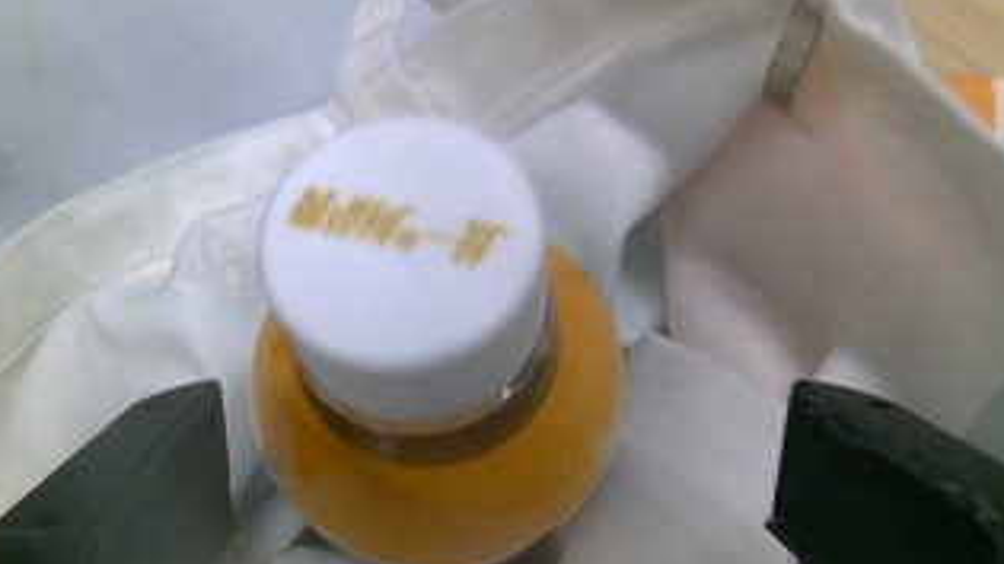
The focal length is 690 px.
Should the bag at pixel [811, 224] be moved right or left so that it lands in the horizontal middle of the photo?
left

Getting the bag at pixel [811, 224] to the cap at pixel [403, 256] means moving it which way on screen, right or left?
left

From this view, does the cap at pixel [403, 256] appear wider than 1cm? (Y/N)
Y

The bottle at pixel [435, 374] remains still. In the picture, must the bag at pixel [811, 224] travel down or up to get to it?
down

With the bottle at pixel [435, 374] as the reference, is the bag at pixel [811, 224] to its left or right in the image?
right

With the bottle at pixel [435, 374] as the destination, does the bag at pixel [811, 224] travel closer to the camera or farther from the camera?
closer

